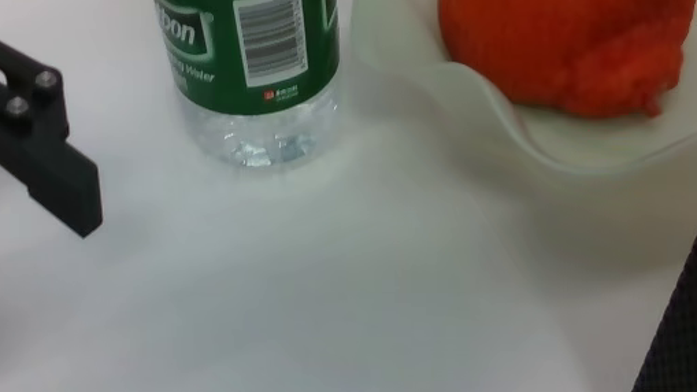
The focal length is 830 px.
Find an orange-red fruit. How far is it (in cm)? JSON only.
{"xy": [573, 18], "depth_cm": 27.3}
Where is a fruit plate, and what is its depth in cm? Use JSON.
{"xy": [396, 34], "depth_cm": 26.8}
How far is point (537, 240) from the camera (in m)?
0.270
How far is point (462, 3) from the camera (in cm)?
29.1
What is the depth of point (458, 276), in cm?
26.4
